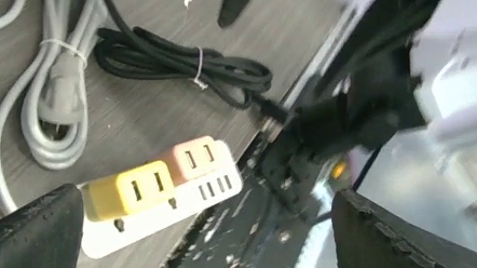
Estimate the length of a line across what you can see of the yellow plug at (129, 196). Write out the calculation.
Actual span ≈ 2.5 cm
Edge pixels: (122, 172), (134, 213)
Span in pixels = √((134 - 122)² + (213 - 172)²) = 43 px
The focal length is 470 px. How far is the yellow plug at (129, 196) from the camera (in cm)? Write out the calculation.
Depth = focal length × actual span / span in pixels = 470 × 2.5 / 43 = 27.3 cm
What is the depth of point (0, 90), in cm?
32.1
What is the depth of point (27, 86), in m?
0.335
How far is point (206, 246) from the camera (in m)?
0.396
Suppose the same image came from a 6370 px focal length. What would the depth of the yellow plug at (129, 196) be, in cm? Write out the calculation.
Depth = focal length × actual span / span in pixels = 6370 × 2.5 / 43 = 370.3 cm
